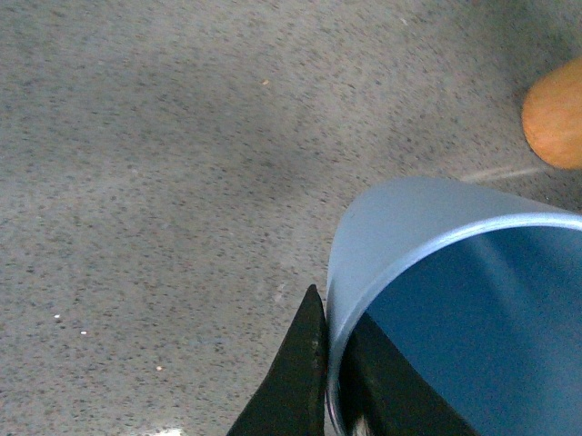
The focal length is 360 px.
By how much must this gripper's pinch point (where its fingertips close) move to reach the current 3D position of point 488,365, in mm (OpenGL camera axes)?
(62, -30, -27)

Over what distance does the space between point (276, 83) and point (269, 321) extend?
0.174 m

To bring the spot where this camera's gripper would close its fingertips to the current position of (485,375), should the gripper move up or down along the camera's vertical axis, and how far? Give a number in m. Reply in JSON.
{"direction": "down", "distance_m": 0.032}

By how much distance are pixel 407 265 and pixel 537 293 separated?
0.088 m

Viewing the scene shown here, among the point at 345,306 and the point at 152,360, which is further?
the point at 152,360

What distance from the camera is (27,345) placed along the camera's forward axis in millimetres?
249

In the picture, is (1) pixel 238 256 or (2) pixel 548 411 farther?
(1) pixel 238 256

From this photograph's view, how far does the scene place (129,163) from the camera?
25.7 cm

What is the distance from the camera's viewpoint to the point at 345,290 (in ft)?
0.276

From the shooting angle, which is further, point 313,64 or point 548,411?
point 313,64

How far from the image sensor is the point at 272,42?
26.7cm

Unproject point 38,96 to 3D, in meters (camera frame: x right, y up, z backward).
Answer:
(-0.178, 0.090, -0.254)

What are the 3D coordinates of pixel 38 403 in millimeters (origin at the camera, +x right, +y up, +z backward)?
(-175, -125, -250)

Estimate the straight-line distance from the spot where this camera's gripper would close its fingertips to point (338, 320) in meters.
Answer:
0.023

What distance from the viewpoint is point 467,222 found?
6.9 centimetres

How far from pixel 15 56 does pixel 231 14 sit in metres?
0.155

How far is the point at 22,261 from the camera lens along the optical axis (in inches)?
9.85

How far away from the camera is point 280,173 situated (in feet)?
0.870

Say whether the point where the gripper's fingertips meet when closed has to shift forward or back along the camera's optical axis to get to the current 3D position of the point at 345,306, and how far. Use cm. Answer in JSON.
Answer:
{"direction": "back", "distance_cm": 2.4}

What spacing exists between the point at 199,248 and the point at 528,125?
10.21 inches

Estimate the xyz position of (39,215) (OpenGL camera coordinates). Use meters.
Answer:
(-0.176, 0.005, -0.252)

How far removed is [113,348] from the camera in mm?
254

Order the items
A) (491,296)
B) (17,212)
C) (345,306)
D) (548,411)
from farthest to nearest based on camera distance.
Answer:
1. (17,212)
2. (491,296)
3. (548,411)
4. (345,306)

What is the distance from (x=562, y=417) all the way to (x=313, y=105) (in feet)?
0.740

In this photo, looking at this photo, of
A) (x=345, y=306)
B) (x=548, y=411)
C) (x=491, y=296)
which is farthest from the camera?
(x=491, y=296)

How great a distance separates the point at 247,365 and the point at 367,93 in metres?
0.219

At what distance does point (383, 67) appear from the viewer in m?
0.272
